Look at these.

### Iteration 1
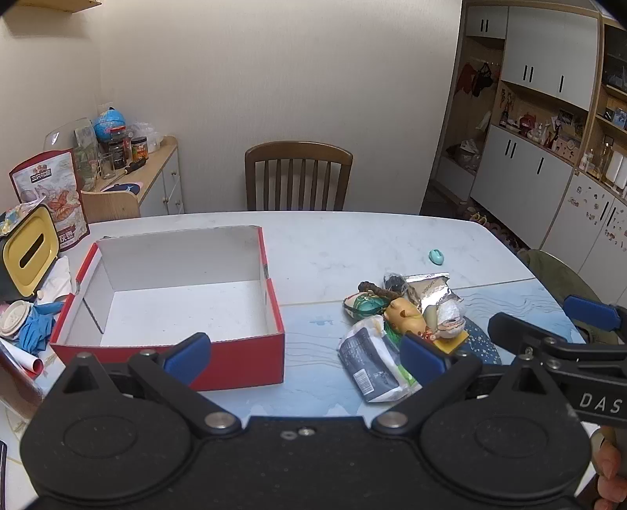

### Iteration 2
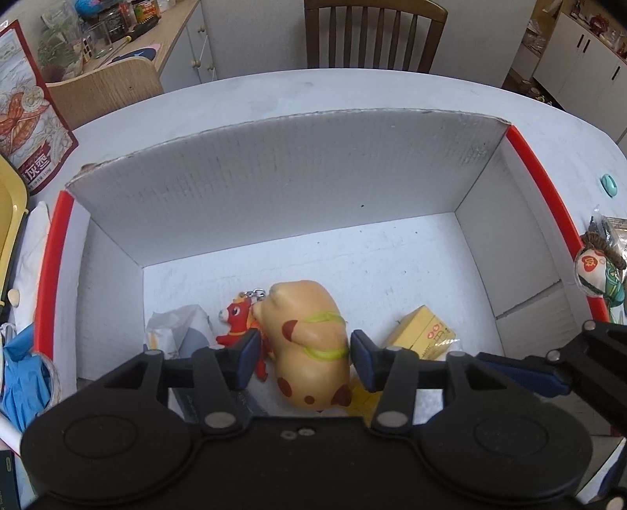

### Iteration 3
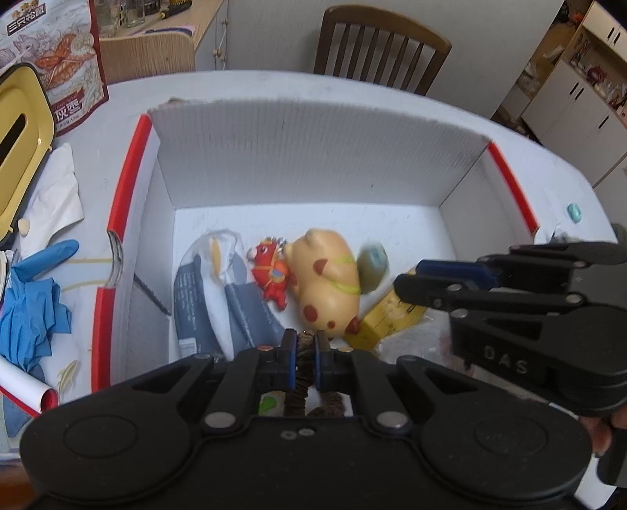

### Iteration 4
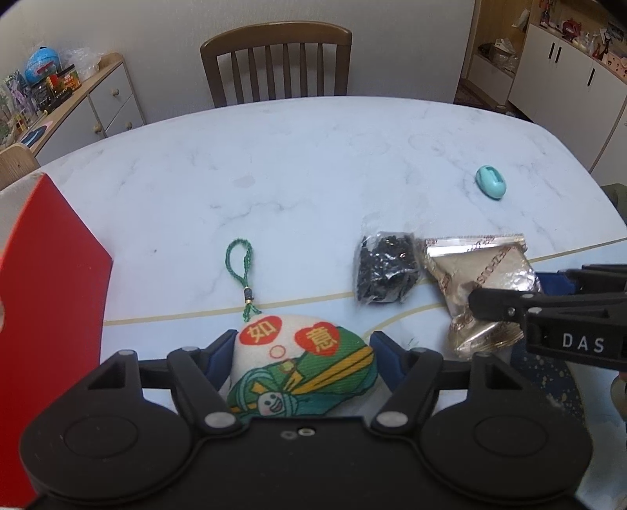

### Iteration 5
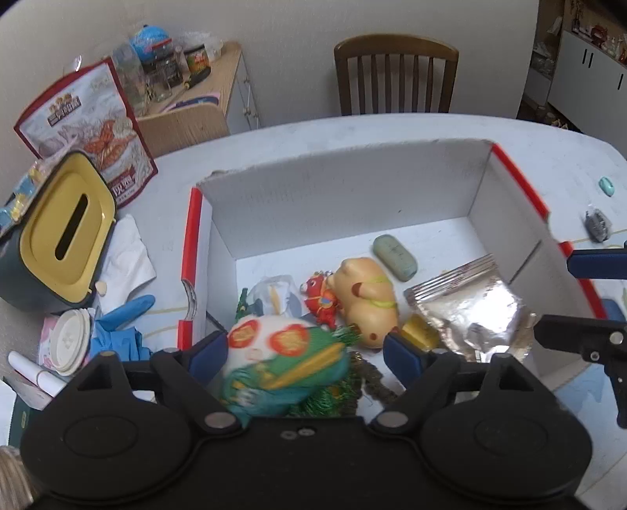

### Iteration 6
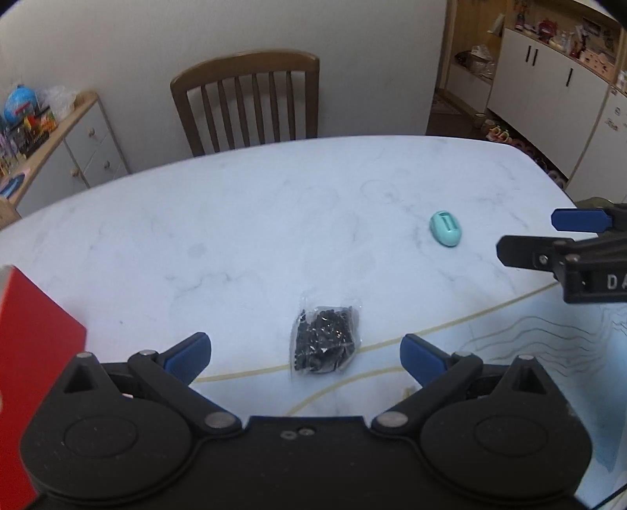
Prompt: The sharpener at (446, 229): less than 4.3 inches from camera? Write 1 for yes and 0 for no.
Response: 0

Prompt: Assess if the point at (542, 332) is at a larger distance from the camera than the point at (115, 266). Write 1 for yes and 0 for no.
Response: 0

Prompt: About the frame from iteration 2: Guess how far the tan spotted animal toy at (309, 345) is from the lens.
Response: 5.4 inches

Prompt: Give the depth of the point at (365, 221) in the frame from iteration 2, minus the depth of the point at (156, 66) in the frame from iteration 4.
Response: -19.8 inches

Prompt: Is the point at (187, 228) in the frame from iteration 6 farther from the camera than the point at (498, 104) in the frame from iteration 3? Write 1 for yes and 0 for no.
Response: 0

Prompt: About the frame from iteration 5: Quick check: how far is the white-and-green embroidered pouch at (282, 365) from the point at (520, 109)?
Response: 118.1 inches

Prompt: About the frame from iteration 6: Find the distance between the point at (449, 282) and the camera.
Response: 9.8 inches

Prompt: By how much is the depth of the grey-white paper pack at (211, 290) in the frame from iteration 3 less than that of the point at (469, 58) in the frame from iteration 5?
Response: 26.8 inches

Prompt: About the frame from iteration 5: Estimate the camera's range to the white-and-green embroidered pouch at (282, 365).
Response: 4.9 inches

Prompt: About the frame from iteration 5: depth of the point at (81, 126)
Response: 10.8 inches

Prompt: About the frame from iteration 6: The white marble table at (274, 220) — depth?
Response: 11.8 inches

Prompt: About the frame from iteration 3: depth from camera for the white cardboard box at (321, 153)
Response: 8.4 inches

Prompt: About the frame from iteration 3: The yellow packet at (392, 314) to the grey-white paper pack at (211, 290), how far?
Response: 4.8 inches

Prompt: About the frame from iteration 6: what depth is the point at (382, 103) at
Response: 39.6 inches

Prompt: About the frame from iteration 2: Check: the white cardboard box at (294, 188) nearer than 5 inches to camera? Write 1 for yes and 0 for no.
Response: 0

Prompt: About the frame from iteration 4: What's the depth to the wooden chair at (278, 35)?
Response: 25.9 inches

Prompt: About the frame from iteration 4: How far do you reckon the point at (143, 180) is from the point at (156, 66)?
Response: 32.1 inches

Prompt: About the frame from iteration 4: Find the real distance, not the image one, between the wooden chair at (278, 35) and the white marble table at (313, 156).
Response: 27.2 inches

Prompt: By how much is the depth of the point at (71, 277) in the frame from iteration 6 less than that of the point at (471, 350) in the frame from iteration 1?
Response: 5.9 inches

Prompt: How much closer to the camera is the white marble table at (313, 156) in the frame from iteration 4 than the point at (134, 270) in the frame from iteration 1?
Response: 5.6 inches

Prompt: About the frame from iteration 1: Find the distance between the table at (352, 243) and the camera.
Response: 24.6 inches

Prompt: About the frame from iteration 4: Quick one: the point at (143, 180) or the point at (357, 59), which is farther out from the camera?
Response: The point at (357, 59)

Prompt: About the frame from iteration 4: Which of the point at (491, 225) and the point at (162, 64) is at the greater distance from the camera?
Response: The point at (162, 64)

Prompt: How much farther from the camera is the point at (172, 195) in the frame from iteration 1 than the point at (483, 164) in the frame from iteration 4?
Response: 28.8 inches

